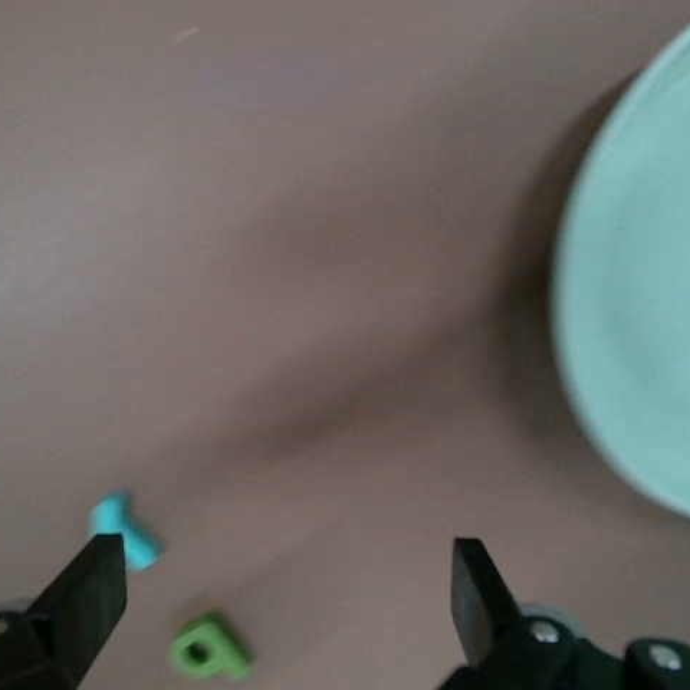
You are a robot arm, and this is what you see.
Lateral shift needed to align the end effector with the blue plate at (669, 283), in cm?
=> Right 14.1 cm
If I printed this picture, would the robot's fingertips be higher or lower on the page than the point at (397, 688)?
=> Higher
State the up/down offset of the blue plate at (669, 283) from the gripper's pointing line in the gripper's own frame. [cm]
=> Up 7.8 cm
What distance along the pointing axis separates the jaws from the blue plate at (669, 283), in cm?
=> 5.6 cm
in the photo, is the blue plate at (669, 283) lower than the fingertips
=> No
